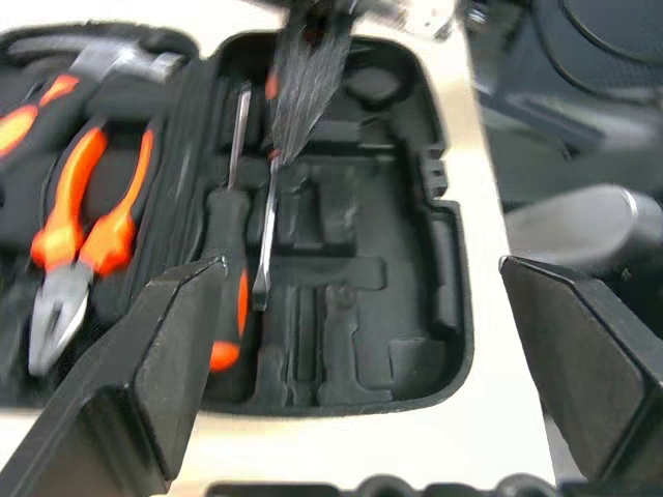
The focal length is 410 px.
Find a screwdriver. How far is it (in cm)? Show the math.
Position in the image: (226, 202)
Edges: (207, 227), (244, 227)
Size in pixels = 244 - 207 = 37 px
Real size ≈ 1.7 cm
Distance = focal length · real size / size in pixels = 410 · 1.7 / 37 = 18.8 cm
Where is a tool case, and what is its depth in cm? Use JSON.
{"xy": [365, 328], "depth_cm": 18.8}
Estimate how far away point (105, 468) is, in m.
0.057
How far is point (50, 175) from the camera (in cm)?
20.1
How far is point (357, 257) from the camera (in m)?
0.209
